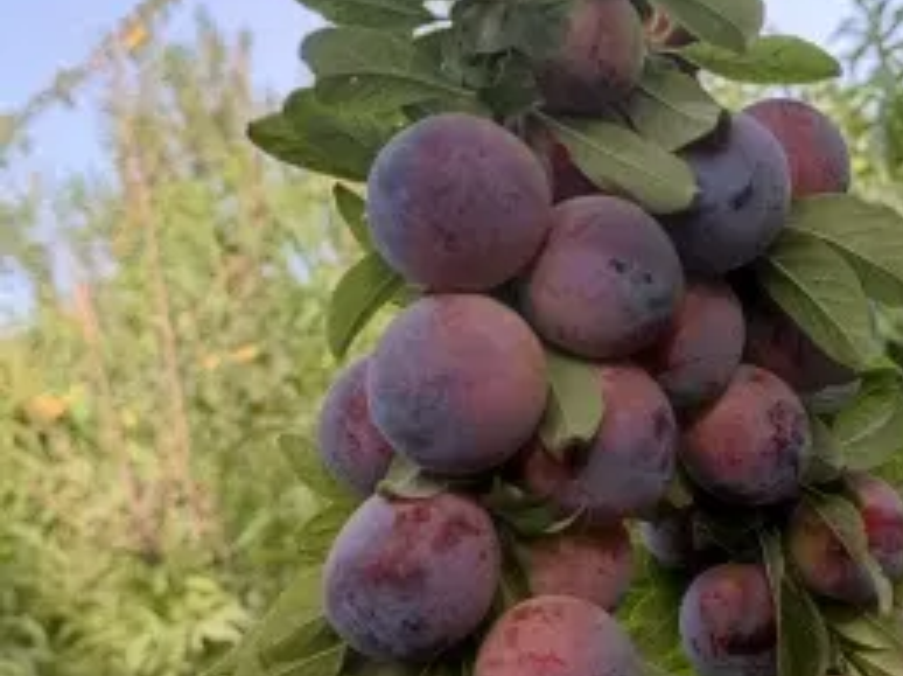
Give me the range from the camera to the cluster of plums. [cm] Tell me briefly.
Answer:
Estimated at 58.8 centimetres.
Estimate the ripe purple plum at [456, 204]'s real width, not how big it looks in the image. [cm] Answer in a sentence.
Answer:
My estimate is 4.9 centimetres.
